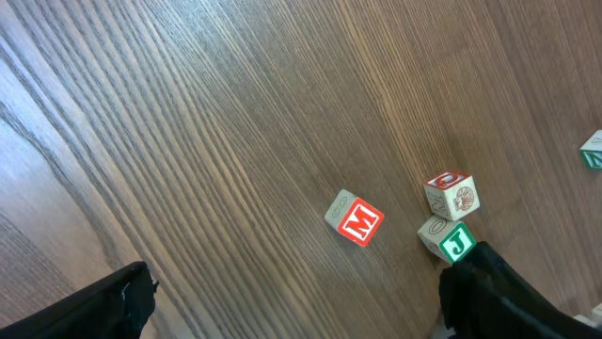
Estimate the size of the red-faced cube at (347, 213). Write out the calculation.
Physical size ~ 4.0 cm
Edge pixels: (332, 203), (374, 231)
Apparent size = sqrt((374 - 332)**2 + (231 - 203)**2) = 50 px
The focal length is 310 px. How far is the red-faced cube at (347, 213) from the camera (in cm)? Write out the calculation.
Depth = focal length * physical size / apparent size = 310 * 4.0 / 50 = 24.8 cm
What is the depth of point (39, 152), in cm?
20.3
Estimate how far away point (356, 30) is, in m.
0.241
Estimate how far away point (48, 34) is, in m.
0.194
